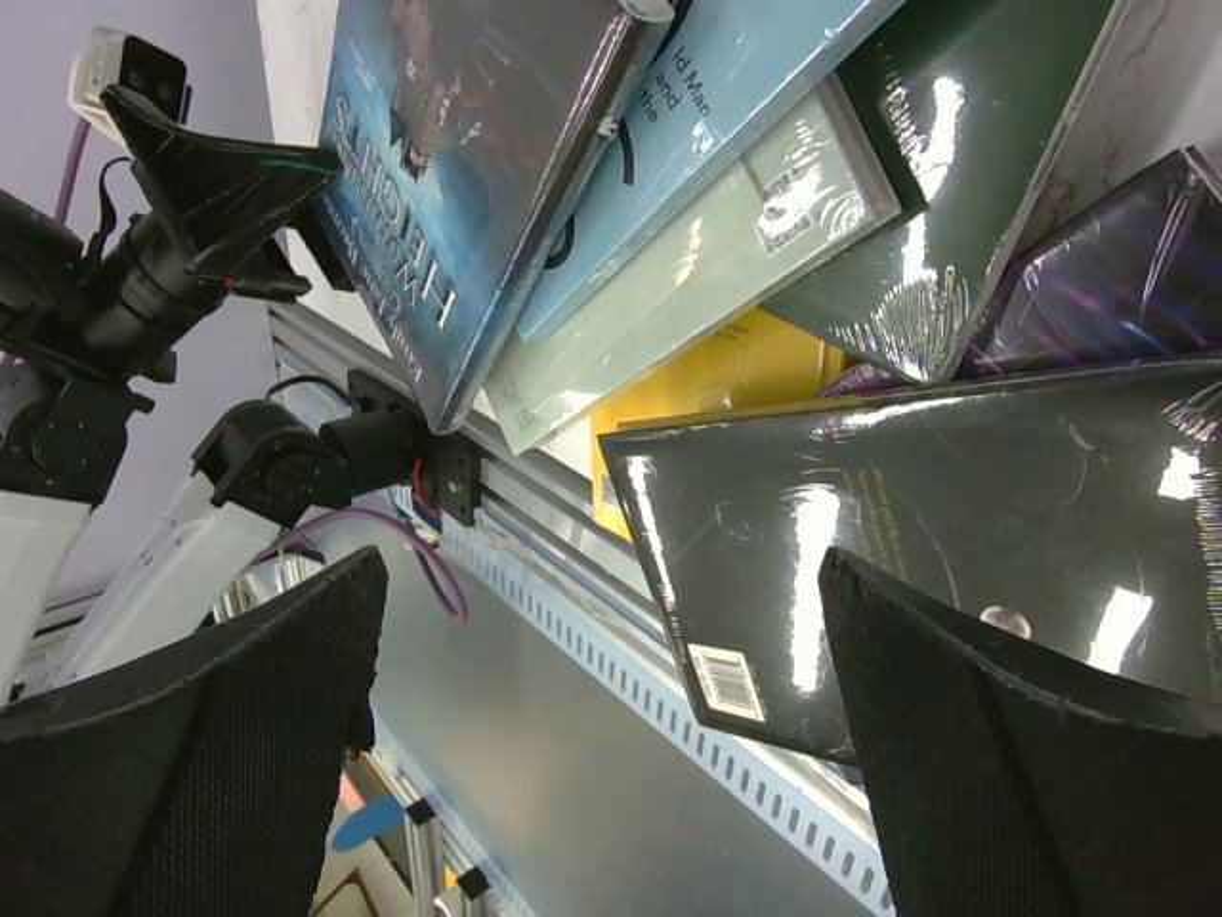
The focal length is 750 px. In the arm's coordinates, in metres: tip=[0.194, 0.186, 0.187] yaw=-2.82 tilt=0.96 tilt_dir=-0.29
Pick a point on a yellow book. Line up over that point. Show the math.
Yellow book: at (757, 363)
Going straight down, the gripper lands at: (899, 433)
Error right in the picture ≈ -0.089 m
Error up in the picture ≈ -0.004 m
Picture right, in the arm's axes = (cos(yaw), sin(yaw)) = (cos(-2.82), sin(-2.82)) = (-0.949, -0.316)
Picture up, in the arm's axes = (-sin(yaw), cos(yaw)) = (0.316, -0.949)
Move = error right × picture right + error up × picture up = -0.089 × (-0.949, -0.316) + (-0.004) × (0.316, -0.949) = (0.083, 0.032) m
Target = tip + move = (0.194, 0.186) + (0.083, 0.032) = (0.277, 0.218) m
Distance to move = √(0.083² + 0.032²) = 0.089 m
Lined up before the move (within 0.02 m)? 0.089 ≥ 0.02, so no
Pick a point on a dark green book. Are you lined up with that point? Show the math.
Dark green book: at (965, 86)
Going straight down, the gripper lands at: (899, 433)
Error right in the picture ≈ -0.002 m
Error up in the picture ≈ 0.093 m
Picture right, in the arm's axes = (cos(yaw), sin(yaw)) = (cos(-2.82), sin(-2.82)) = (-0.949, -0.316)
Picture up, in the arm's axes = (-sin(yaw), cos(yaw)) = (0.316, -0.949)
Move = error right × picture right + error up × picture up = -0.002 × (-0.949, -0.316) + 0.093 × (0.316, -0.949) = (0.031, -0.088) m
Target = tip + move = (0.194, 0.186) + (0.031, -0.088) = (0.225, 0.098) m
Distance to move = √(0.031² + (-0.088)²) = 0.093 m
Lined up (within 0.02 m)? 0.093 ≥ 0.02, so no
